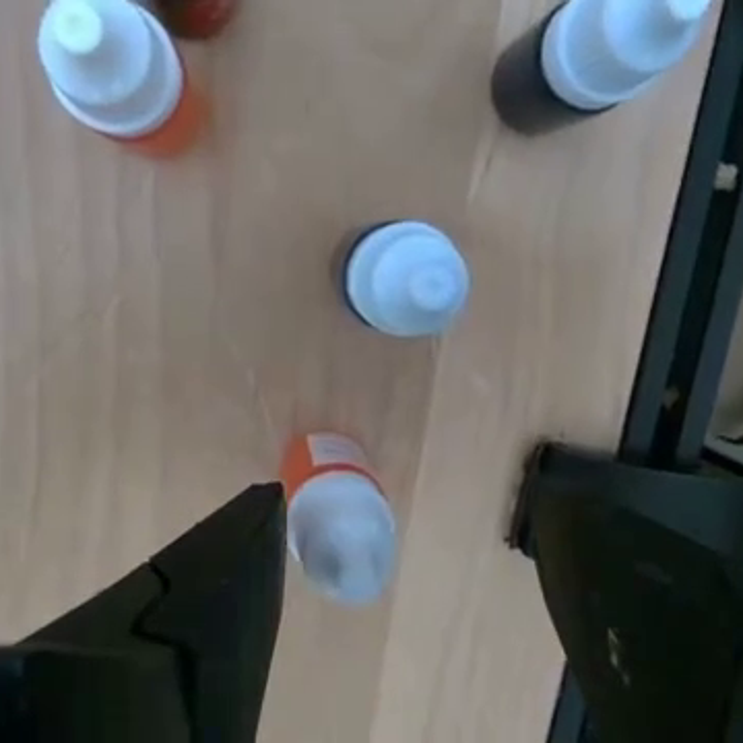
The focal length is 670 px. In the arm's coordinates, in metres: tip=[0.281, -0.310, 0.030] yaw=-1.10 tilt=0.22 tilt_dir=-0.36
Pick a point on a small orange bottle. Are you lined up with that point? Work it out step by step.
Small orange bottle: at (339, 512)
Going straight down, the gripper lands at: (379, 460)
Gap right in the picture ≈ -0.011 m
Gap up in the picture ≈ 0.000 m
Picture right, in the arm's axes = (cos(yaw), sin(yaw)) = (cos(-1.10), sin(-1.10)) = (0.454, -0.891)
Picture up, in the arm's axes = (-sin(yaw), cos(yaw)) = (0.891, 0.454)
Move = gap right × picture right + gap up × picture up = -0.011 × (0.454, -0.891) + 0.000 × (0.891, 0.454) = (-0.005, 0.010) m
Goal = tip + move = (0.281, -0.310) + (-0.005, 0.010) = (0.276, -0.300) m
Distance to move = √((-0.005)² + 0.010²) = 0.011 m
Lined up (within 0.02 m)? 0.011 < 0.02, so yes
